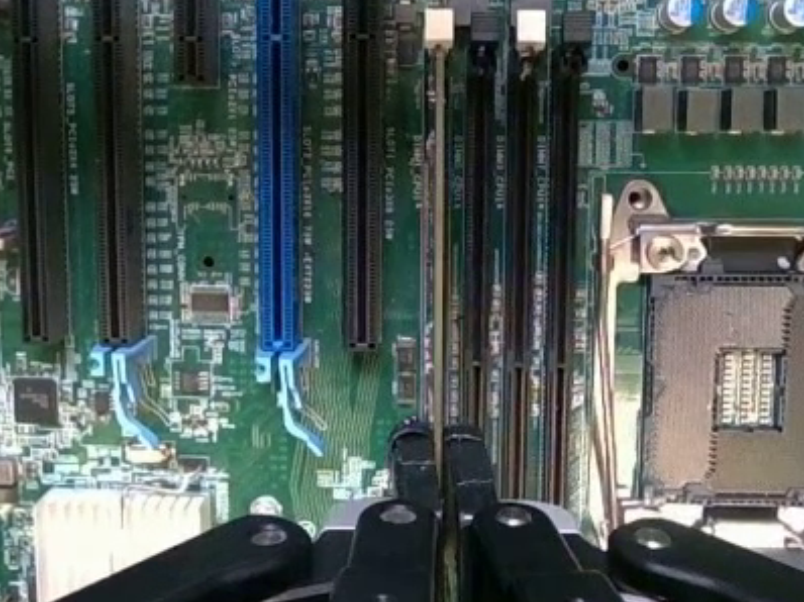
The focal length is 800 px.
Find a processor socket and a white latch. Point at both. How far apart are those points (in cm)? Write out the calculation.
Processor socket: at (756, 376), depth ~ 19.6 cm
White latch: at (441, 31), depth ~ 17.8 cm
Offset across the image ~ 11.4 cm
Depth offset = 19.6 - 17.8 = 1.8 cm
Distance = sqrt(offset across the image**2 + depth offset**2) = sqrt(11.4**2 + 1.8**2) = 11.5 cm
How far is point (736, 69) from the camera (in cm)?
19.0
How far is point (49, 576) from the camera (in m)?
0.21
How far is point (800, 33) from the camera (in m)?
0.19
